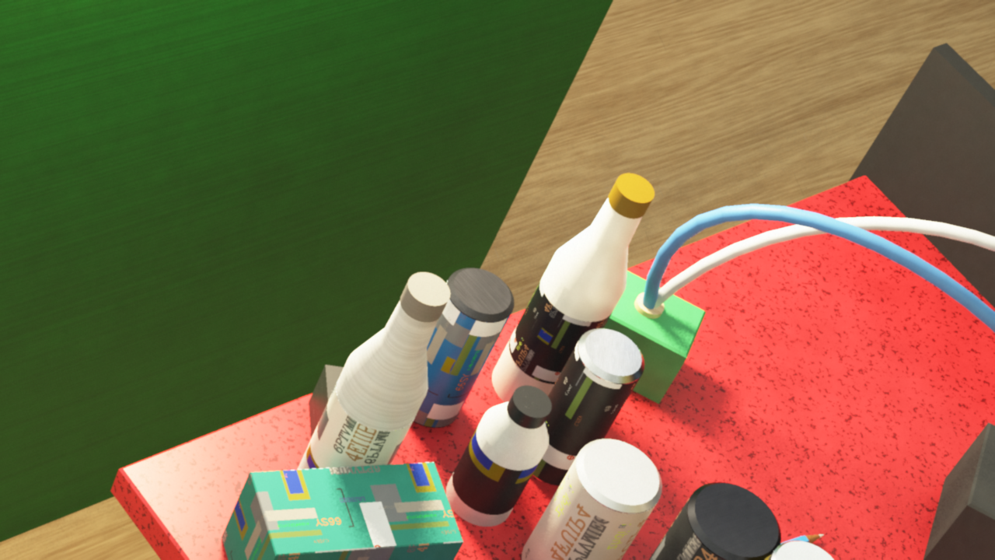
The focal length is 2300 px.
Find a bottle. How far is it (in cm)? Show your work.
Location: (500, 458)
Edges: (472, 437), (533, 471)
Span in pixels = √((533 - 472)² + (471 - 437)²) = 70 px
Actual span ≈ 5.1 cm
Distance from the camera = focal length · actual span / span in pixels = 2300 · 5.1 / 70 = 167.6 cm
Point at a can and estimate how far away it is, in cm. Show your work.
Location: (597, 505)
Edges: (557, 491), (634, 536)
Span in pixels = √((634 - 557)² + (536 - 491)²) = 89 px
Actual span ≈ 6.4 cm
Distance from the camera = focal length · actual span / span in pixels = 2300 · 6.4 / 89 = 165.4 cm
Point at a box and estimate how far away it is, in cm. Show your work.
Location: (343, 515)
Edges: (233, 511), (451, 511)
Span in pixels = 451 - 233 = 218 px
Actual span ≈ 15.2 cm
Distance from the camera = focal length · actual span / span in pixels = 2300 · 15.2 / 218 = 160.4 cm
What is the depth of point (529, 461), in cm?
167.5
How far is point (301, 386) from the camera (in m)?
2.604
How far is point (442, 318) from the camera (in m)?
1.701
